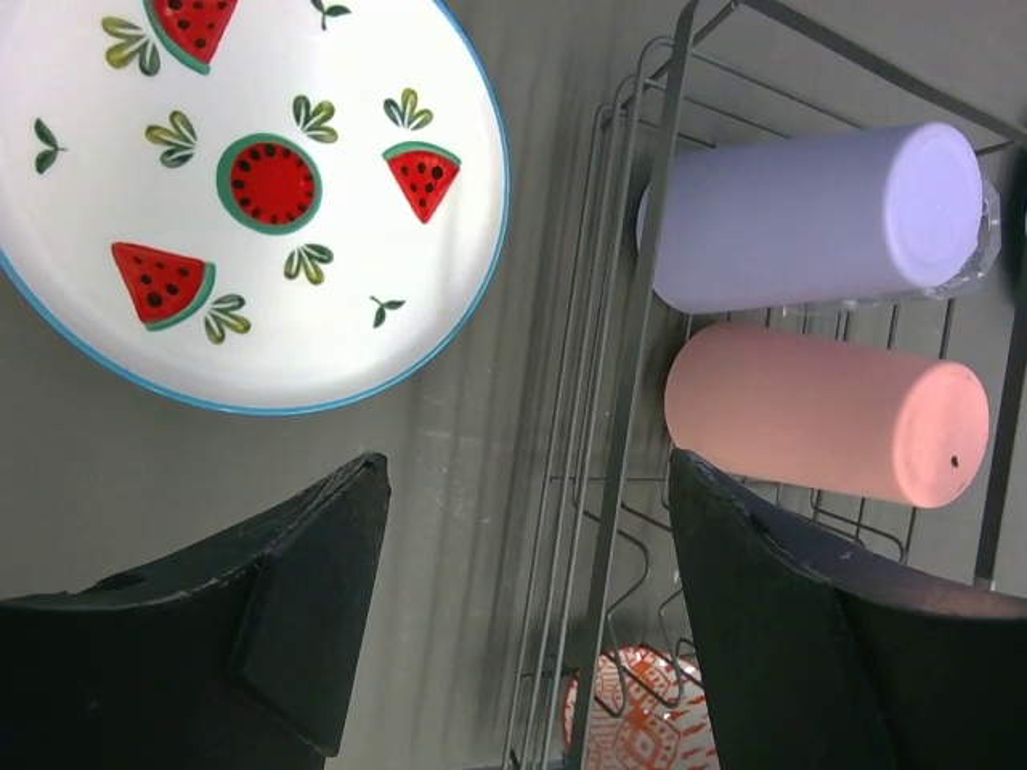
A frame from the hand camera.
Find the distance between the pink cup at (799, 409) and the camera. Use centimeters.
About 28.6 centimeters.

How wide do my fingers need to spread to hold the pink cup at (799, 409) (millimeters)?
About 69 millimeters.

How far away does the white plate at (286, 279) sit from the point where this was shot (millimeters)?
About 272 millimeters.

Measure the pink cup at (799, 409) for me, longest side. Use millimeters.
About 149 millimeters.

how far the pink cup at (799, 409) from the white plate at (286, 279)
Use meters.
About 0.237 meters.

